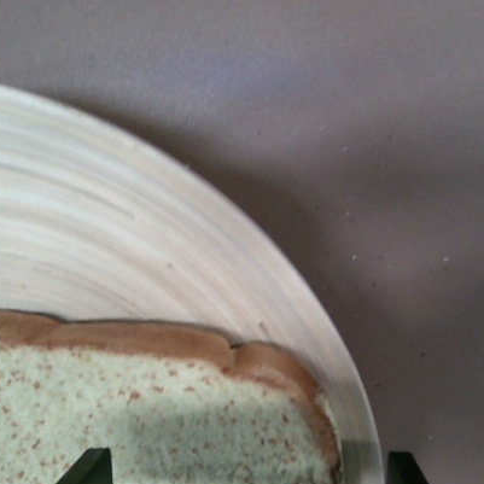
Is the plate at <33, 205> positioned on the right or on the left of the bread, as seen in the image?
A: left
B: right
A
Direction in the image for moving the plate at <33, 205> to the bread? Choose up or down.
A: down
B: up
A
